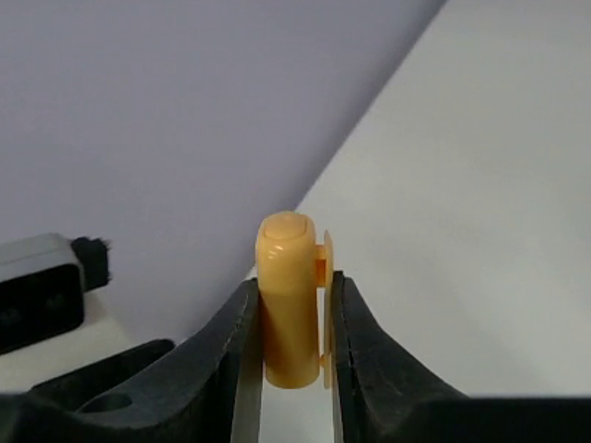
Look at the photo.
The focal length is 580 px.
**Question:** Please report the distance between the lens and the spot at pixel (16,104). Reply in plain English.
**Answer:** About 577 mm.

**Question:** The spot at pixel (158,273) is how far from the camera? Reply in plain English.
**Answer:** About 694 mm.

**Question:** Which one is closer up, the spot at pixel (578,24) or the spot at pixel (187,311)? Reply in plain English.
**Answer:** The spot at pixel (578,24) is closest.

